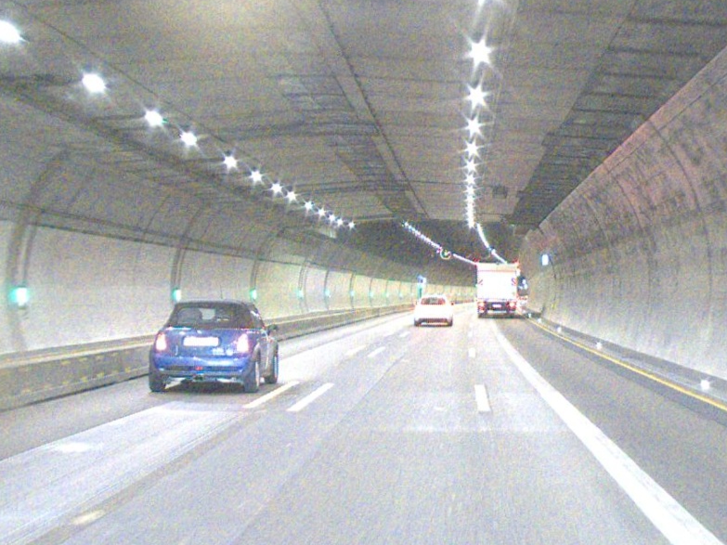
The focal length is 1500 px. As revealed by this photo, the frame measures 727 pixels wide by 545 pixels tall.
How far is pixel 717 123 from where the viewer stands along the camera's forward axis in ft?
81.0

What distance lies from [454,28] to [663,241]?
15.8 m

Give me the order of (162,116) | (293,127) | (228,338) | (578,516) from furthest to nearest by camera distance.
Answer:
1. (293,127)
2. (162,116)
3. (228,338)
4. (578,516)

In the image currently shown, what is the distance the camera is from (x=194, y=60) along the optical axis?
25.6m

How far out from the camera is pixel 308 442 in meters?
15.8

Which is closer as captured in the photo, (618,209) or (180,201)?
(618,209)

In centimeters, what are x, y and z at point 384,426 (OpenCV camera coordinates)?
(25, 170, 1742)

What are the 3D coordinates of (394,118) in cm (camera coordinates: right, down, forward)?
(70, -331, 3395)

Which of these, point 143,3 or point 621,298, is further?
point 621,298

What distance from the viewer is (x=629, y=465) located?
1348 centimetres

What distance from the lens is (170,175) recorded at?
45.3 meters

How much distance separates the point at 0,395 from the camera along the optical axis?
64.3 feet

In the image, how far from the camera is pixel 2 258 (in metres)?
36.2

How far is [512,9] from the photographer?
1912 cm

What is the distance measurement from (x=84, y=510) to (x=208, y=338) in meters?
11.5

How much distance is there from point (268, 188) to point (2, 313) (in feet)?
59.3

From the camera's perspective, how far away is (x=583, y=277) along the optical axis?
6337 centimetres

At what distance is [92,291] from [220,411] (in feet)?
86.0

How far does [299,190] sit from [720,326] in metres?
28.8

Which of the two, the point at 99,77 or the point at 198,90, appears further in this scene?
the point at 198,90

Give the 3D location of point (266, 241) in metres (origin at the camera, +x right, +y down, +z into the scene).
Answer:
(-4.88, -1.50, 77.62)

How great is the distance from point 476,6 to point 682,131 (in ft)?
29.0

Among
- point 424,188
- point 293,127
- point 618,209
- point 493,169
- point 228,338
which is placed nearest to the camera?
point 228,338
